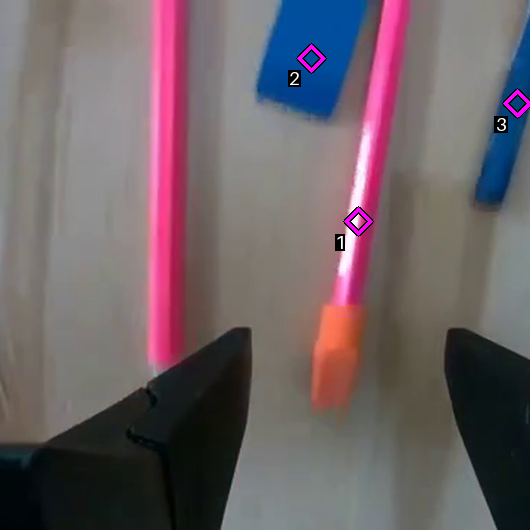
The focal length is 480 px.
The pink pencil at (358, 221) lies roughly 33 mm from the fingertips.
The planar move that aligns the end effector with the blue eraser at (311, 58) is 11 mm to the left and 65 mm up.
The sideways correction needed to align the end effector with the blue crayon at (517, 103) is 44 mm to the right.
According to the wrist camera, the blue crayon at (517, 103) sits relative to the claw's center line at 54 mm up.
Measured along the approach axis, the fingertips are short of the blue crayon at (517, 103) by 39 mm.
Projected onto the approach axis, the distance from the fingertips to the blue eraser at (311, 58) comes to 36 mm.
